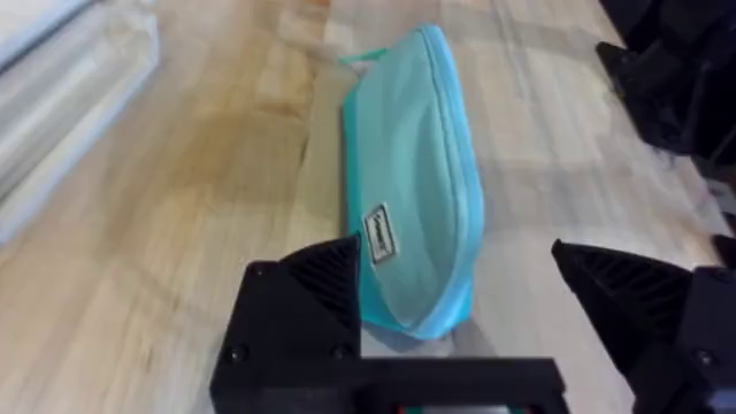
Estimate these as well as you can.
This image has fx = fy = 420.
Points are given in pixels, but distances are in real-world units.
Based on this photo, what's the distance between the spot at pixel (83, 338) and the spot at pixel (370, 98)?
21.7 cm.
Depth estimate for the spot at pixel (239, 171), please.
28.4 cm.
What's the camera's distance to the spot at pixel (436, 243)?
20.5 cm.
